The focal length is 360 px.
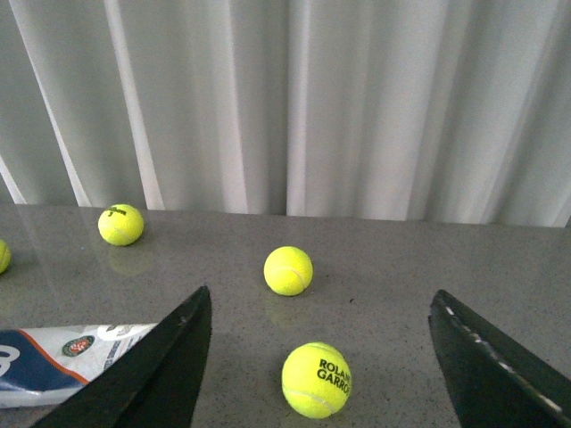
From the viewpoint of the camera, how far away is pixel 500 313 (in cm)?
47.5

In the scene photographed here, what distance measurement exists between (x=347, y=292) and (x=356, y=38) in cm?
38.3

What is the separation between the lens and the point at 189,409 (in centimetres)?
8.6

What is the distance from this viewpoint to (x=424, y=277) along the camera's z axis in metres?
0.539

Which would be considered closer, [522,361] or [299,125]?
[522,361]

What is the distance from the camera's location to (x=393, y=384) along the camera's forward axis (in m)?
0.383

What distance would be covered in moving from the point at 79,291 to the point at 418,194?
600mm

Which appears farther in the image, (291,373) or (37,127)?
(37,127)

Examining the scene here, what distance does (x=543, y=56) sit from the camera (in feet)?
1.706

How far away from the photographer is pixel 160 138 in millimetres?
633

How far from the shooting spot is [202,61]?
1.892 feet

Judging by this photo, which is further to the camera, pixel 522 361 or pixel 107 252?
pixel 107 252

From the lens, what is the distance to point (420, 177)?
662 millimetres

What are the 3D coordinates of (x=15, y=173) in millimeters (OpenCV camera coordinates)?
(-533, -89, 694)

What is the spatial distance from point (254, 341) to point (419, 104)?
441 mm

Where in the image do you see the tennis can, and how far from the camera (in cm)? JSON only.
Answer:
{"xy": [62, 361], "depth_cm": 34.6}

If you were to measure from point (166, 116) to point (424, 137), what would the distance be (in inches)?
17.76

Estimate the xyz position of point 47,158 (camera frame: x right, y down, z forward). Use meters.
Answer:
(-0.471, -0.119, 0.696)
